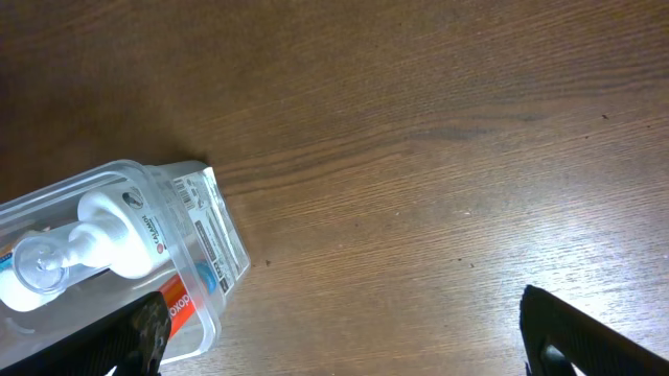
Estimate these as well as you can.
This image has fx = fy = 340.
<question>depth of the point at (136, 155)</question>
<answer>About 12in.</answer>
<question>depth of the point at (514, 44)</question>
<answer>About 10in.</answer>
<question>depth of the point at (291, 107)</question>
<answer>About 11in.</answer>
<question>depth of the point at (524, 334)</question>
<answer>About 3in.</answer>
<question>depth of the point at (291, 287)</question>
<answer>About 12in.</answer>
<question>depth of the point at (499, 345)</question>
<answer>About 12in.</answer>
